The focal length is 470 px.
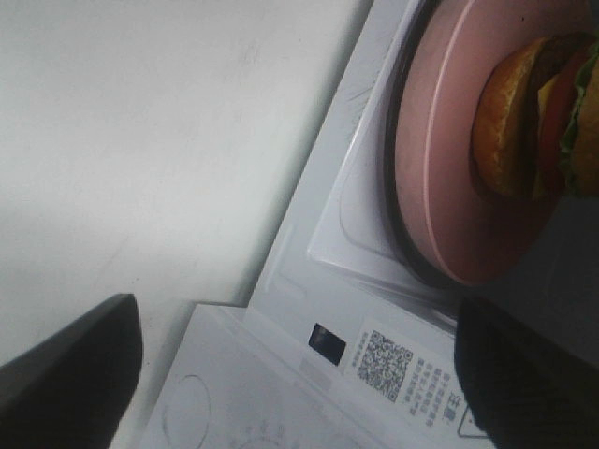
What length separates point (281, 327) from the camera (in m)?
0.24

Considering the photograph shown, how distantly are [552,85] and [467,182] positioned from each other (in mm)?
80

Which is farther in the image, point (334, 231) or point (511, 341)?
point (334, 231)

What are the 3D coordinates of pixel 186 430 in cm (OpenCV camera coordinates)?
(-5.7, 11.4, 24.0)

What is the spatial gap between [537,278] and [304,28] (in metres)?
0.33

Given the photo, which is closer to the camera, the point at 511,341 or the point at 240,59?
the point at 511,341

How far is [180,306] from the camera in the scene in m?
0.27

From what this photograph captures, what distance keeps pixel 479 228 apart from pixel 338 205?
5.01 inches

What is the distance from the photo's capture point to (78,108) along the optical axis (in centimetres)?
20.6

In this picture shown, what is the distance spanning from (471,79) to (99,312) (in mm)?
271

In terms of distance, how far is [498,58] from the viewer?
312mm

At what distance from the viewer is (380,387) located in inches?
7.52

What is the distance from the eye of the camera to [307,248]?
25.4cm

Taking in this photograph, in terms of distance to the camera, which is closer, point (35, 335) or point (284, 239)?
point (35, 335)

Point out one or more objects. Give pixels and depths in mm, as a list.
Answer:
- plate (449, 187): 313 mm
- burger (533, 122): 290 mm

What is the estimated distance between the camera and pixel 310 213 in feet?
0.85

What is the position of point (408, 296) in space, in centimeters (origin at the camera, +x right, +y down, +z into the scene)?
(6.7, 5.6, 29.0)

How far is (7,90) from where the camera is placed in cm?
18.8
